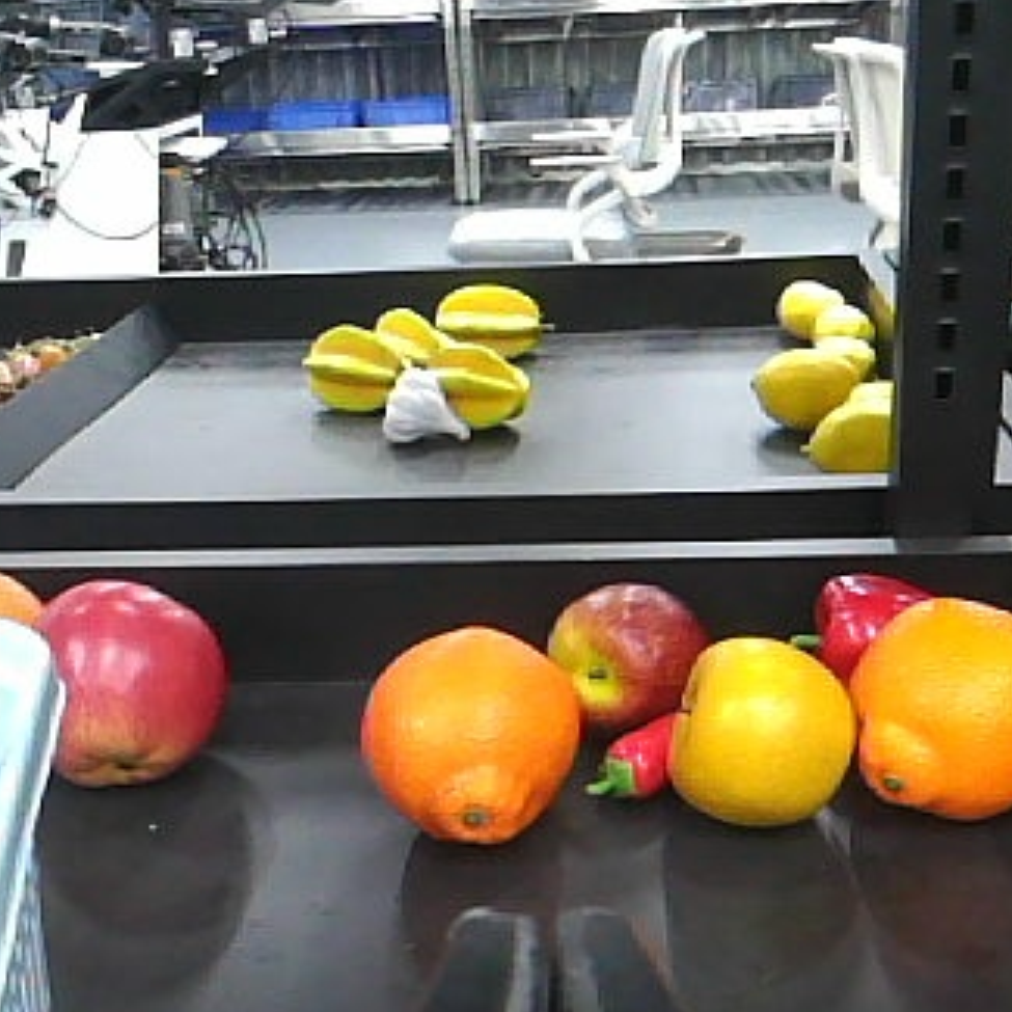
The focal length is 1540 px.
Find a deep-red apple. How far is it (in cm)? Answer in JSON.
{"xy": [144, 667], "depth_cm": 70.5}
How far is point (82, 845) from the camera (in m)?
0.693
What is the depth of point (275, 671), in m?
0.847
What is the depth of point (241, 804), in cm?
72.2
